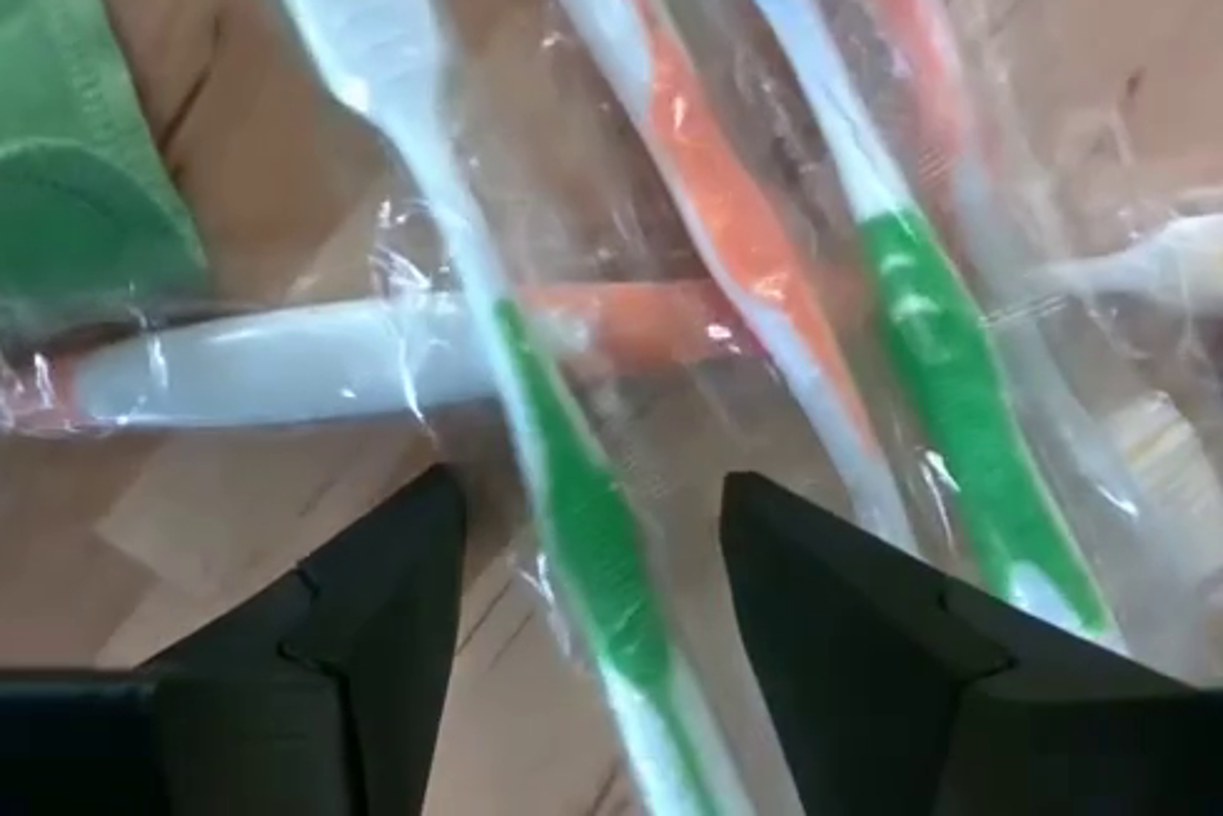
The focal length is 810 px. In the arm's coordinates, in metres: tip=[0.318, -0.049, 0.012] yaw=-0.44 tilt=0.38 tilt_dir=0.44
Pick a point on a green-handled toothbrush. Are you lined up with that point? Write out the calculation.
Green-handled toothbrush: at (570, 480)
Where the gripper would land: (588, 514)
Gap right in the picture ≈ -0.007 m
Gap up in the picture ≈ 0.008 m
Picture right, in the arm's axes = (cos(yaw), sin(yaw)) = (cos(-0.44), sin(-0.44)) = (0.905, -0.426)
Picture up, in the arm's axes = (-sin(yaw), cos(yaw)) = (0.426, 0.905)
Move = gap right × picture right + gap up × picture up = -0.007 × (0.905, -0.426) + 0.008 × (0.426, 0.905) = (-0.003, 0.010) m
New position = tip + move = (0.318, -0.049) + (-0.003, 0.010) = (0.315, -0.039) m
Distance to move = √((-0.003)² + 0.010²) = 0.010 m
Lined up (within 0.02 m)? 0.010 < 0.02, so yes
